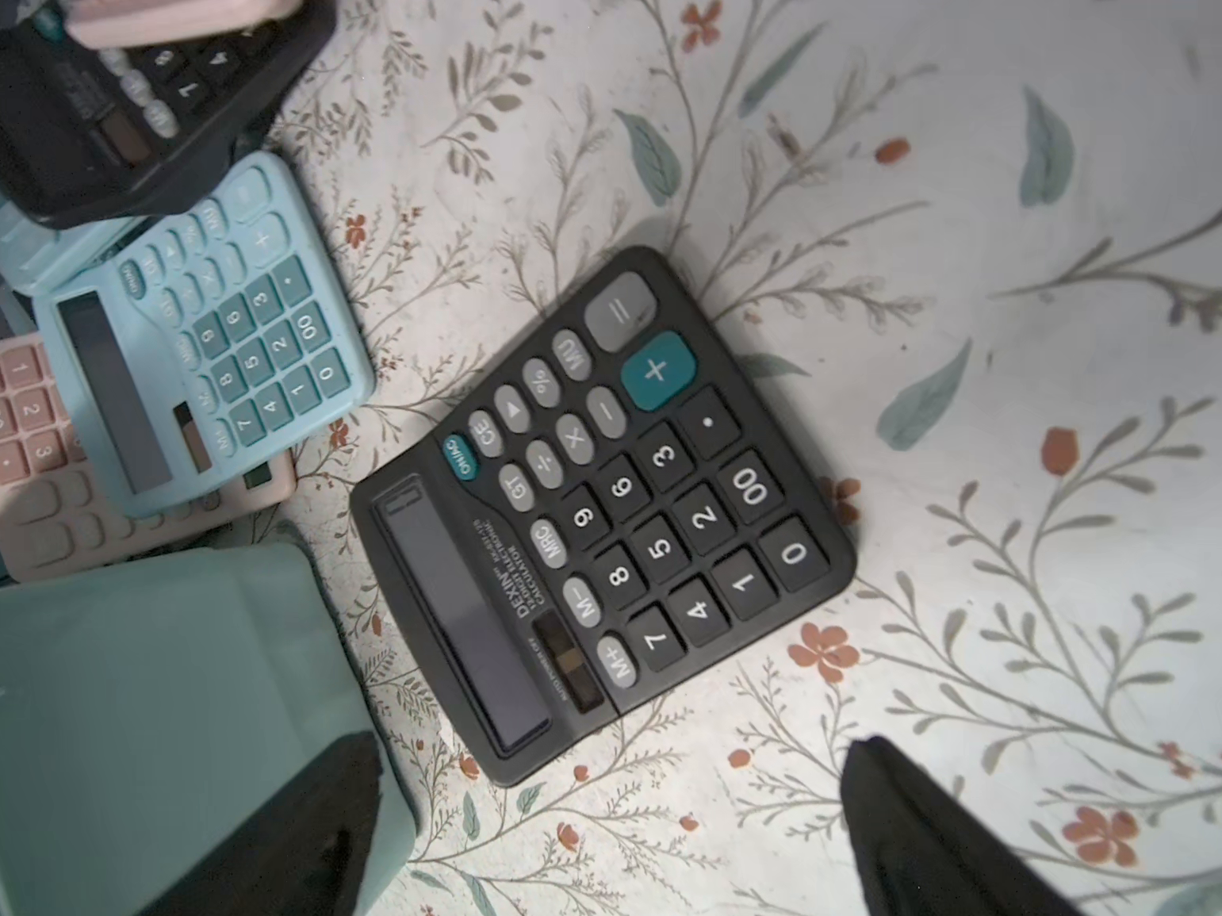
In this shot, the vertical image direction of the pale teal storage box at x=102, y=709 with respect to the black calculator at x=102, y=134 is down.
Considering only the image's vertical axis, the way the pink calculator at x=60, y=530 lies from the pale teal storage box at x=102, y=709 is up.
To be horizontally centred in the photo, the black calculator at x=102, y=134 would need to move right.
